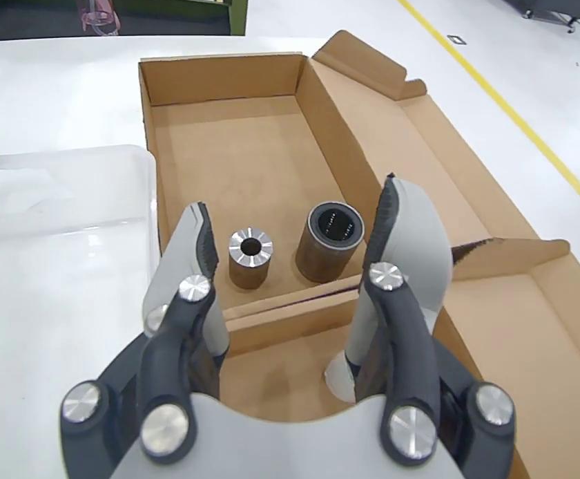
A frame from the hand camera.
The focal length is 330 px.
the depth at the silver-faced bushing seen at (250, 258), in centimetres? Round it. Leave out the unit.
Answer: 29
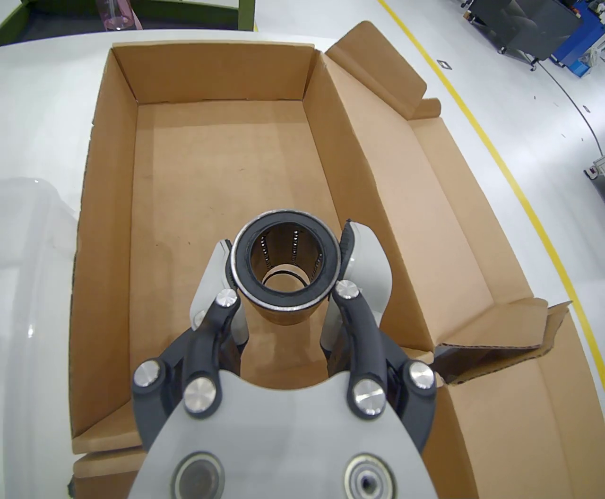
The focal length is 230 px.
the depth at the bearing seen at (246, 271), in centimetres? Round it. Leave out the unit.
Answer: 10
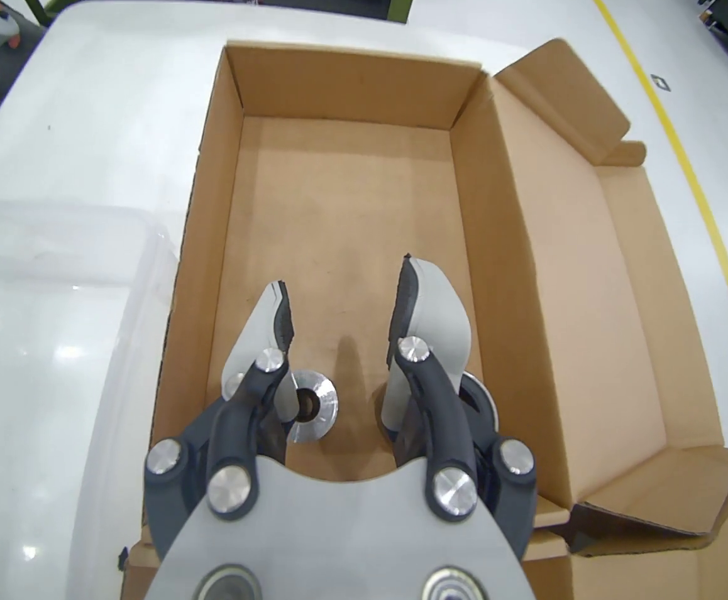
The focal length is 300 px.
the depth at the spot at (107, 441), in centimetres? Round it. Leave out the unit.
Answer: 11
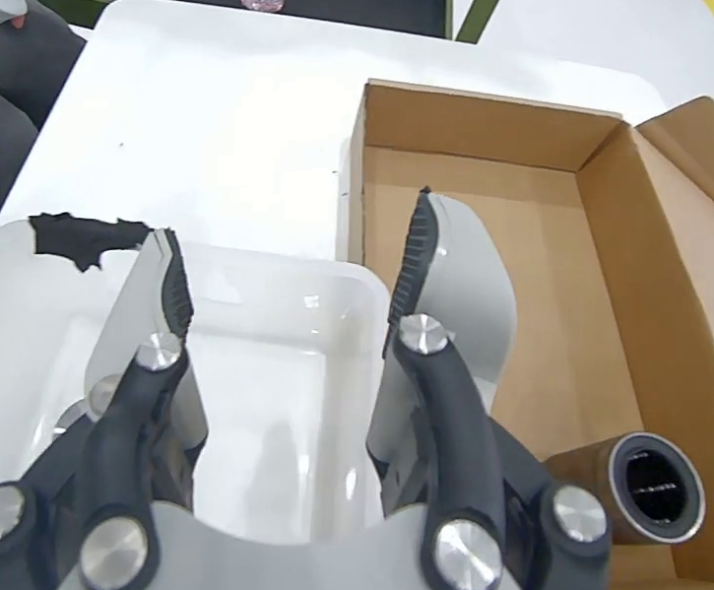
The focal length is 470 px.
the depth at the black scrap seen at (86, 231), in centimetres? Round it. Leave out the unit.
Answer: 22
